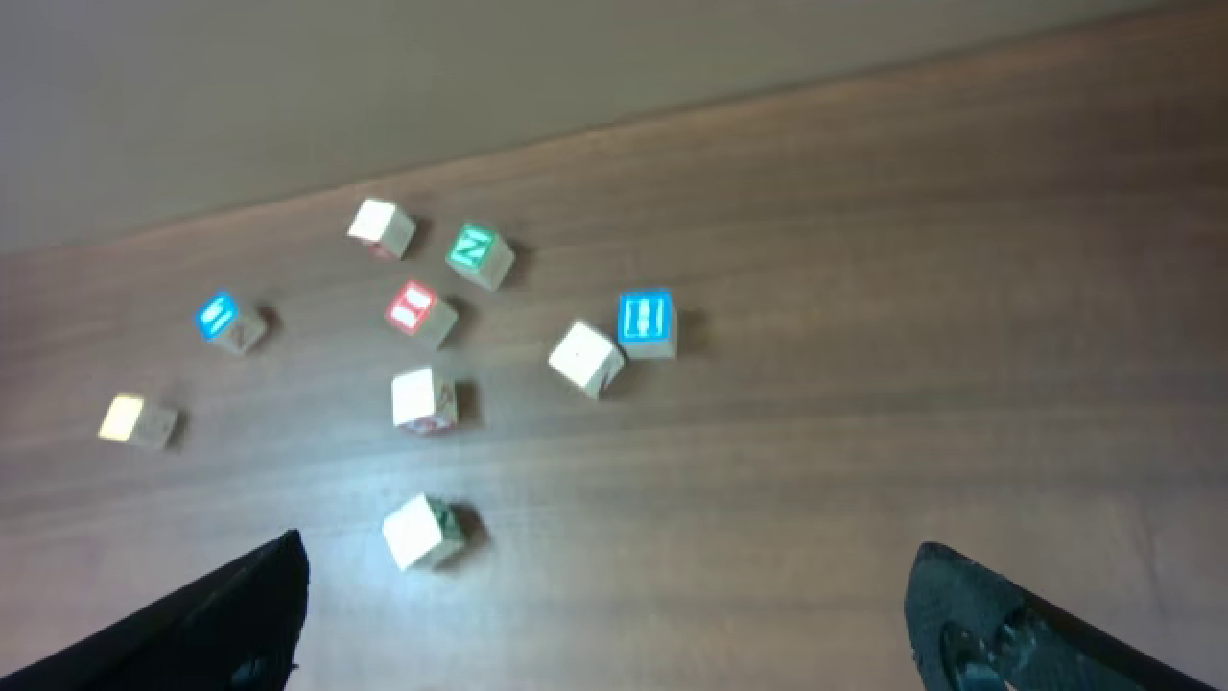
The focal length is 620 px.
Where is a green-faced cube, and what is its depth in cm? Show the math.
Location: (480, 256)
Edge pixels: (454, 242), (508, 269)
Size in the image = √((508 − 454)² + (269 − 242)²) = 60 px
Real size ≈ 4.0 cm
Depth = focal length × real size / size in the image = 620 × 4.0 / 60 = 41.3 cm
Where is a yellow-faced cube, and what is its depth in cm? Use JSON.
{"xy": [139, 423], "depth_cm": 44.8}
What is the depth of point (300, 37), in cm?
38.6
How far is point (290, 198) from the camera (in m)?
0.532
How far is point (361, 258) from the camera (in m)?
0.484
